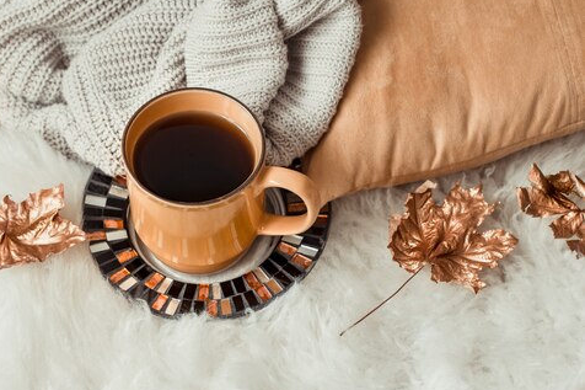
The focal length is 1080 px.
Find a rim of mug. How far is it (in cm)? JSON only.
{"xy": [213, 199], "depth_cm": 62.4}
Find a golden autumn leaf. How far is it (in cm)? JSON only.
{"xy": [445, 239], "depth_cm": 69.4}
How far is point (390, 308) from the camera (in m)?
0.69
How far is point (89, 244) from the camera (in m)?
0.70
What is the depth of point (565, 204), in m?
0.70
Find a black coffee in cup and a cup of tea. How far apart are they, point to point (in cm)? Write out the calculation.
Black coffee in cup: pixel (193, 156), depth: about 66.3 cm
Cup of tea: pixel (205, 180), depth: about 65.3 cm
Gap in the image plane: about 1.7 cm
Depth gap = 66.3 - 65.3 = 1.0 cm
Straight-line distance = sqrt(gap in the image plane^2 + depth gap^2) = sqrt(1.7^2 + 1.0^2) = 2.0 cm
